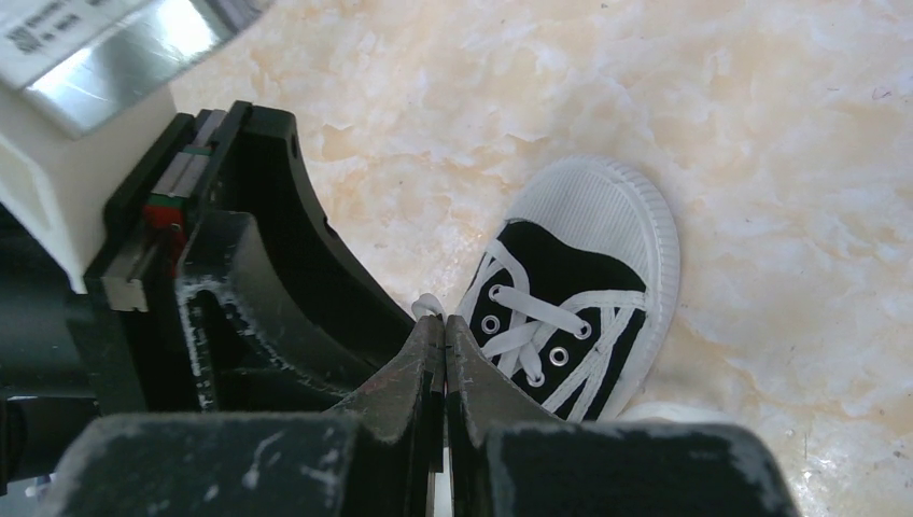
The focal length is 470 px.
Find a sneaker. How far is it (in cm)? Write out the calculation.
Position in the image: (569, 301)
Edges: (496, 236), (665, 332)
Span in the image = √((665 − 496)² + (332 − 236)²) = 194 px
Physical span ≈ 9.2 cm
Depth = focal length × physical span ÷ span in the image = 470 × 9.2 ÷ 194 = 22.3 cm
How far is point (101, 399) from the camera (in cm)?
10.9
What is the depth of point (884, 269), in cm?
20.2
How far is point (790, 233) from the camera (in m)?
0.22
